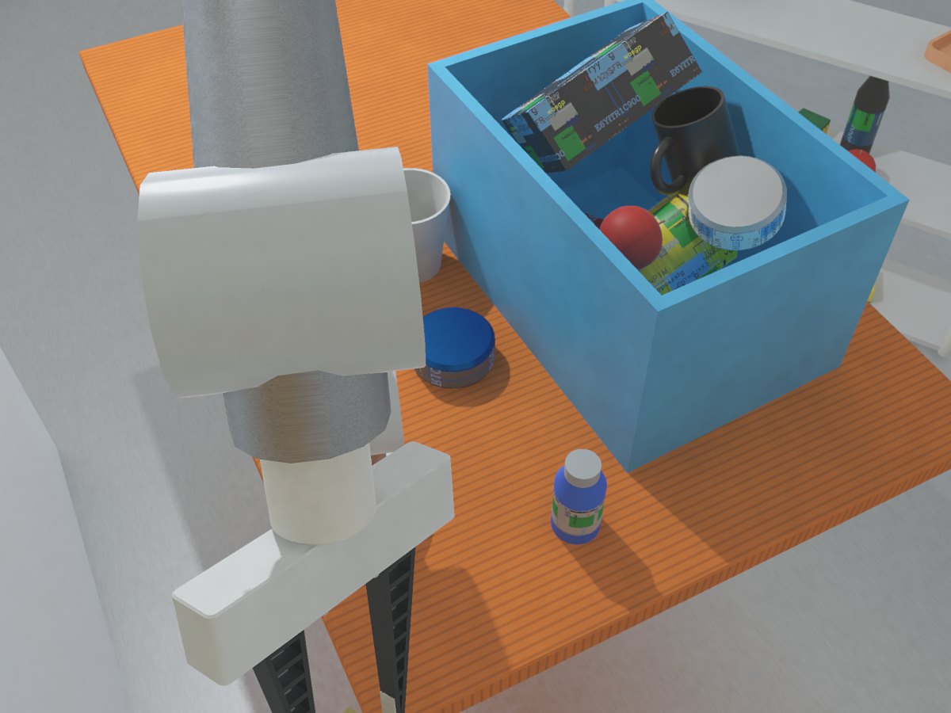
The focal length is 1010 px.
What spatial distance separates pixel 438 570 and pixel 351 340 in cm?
52.1

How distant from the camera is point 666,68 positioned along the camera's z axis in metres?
0.95

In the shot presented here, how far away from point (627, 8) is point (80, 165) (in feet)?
5.95

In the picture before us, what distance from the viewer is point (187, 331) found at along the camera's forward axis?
0.37 m

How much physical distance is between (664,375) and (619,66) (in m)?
0.30

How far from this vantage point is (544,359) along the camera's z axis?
39.62 inches

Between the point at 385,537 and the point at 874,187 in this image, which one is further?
the point at 874,187

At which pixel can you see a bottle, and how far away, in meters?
(578, 497), 0.835 meters

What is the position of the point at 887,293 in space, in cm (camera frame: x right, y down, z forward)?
(87.8, -13.4, 214.8)

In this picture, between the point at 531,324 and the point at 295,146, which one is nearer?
the point at 295,146

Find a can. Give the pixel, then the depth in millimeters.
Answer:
(737, 203), 886 millimeters

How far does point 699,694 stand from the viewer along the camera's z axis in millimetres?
1598

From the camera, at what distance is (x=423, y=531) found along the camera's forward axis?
51.0 cm

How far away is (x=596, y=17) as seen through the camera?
3.396 feet

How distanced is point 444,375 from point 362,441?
559 mm

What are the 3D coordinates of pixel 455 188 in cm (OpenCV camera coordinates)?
(-2.1, -17.4, 104.5)

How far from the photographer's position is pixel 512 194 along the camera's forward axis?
3.027 ft

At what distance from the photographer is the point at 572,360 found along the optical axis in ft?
3.10
